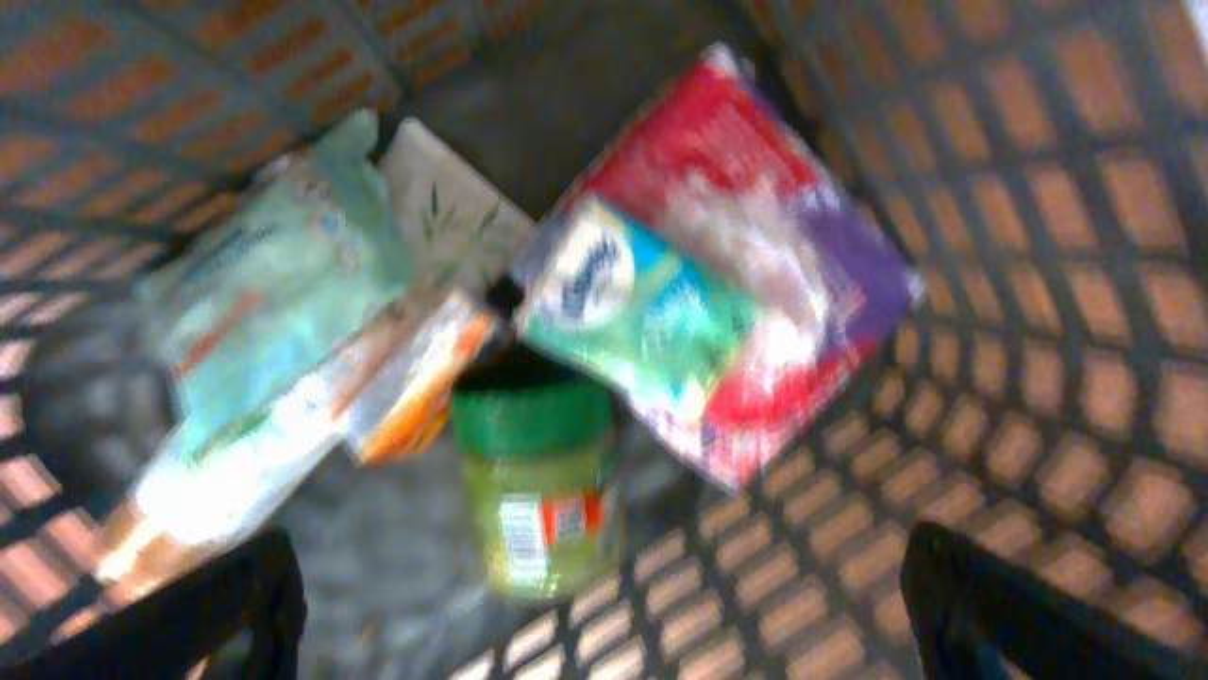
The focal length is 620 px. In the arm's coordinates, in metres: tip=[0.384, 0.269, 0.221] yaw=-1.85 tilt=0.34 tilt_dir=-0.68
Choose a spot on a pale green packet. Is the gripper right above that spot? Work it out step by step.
Pale green packet: at (287, 276)
Going straight down, the gripper lands at: (549, 370)
Gap right in the picture ≈ -0.094 m
Gap up in the picture ≈ 0.038 m
Picture right, in the arm's axes = (cos(yaw), sin(yaw)) = (cos(-1.85), sin(-1.85)) = (-0.276, -0.961)
Picture up, in the arm's axes = (-sin(yaw), cos(yaw)) = (0.961, -0.276)
Move = gap right × picture right + gap up × picture up = -0.094 × (-0.276, -0.961) + 0.038 × (0.961, -0.276) = (0.062, 0.080) m
Target = tip + move = (0.384, 0.269) + (0.062, 0.080) = (0.446, 0.349) m
Distance to move = √(0.062² + 0.080²) = 0.101 m
Lined up (within 0.02 m)? 0.101 ≥ 0.02, so no
